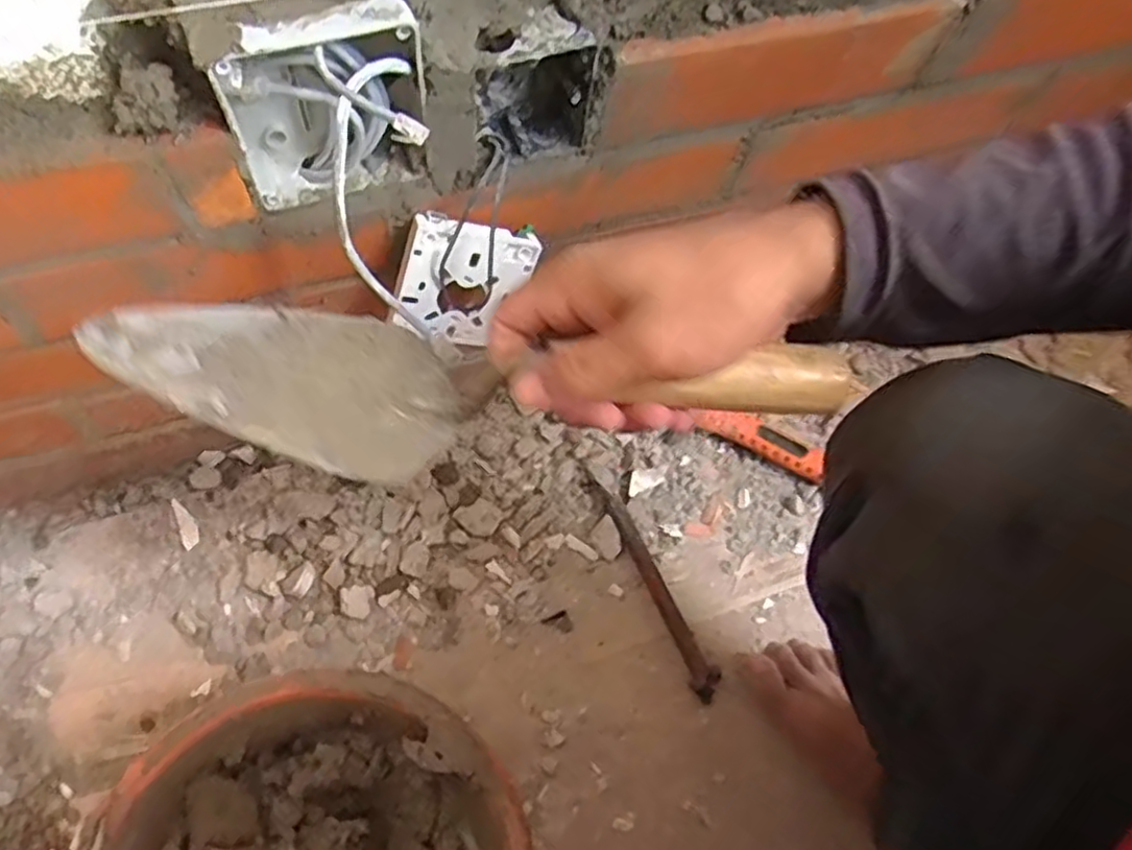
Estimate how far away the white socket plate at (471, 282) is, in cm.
48.9
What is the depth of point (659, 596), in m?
0.604
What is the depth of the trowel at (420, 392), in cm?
31.6
